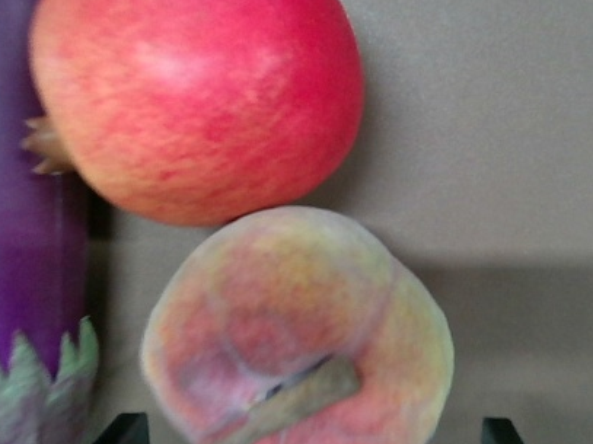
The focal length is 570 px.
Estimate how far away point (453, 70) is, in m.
0.180
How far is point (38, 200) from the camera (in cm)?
15.6
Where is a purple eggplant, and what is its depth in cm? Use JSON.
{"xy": [5, 163], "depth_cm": 15.2}
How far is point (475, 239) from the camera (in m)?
0.185
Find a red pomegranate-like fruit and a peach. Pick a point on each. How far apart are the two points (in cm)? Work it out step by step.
Red pomegranate-like fruit: pixel (201, 67), depth: about 11.6 cm
Peach: pixel (296, 353), depth: about 11.9 cm
Offset in the image plane: about 6.2 cm
Depth offset = 11.9 - 11.6 = 0.3 cm
Straight-line distance = sqrt(offset in the image plane^2 + depth offset^2) = sqrt(6.2^2 + 0.3^2) = 6.2 cm
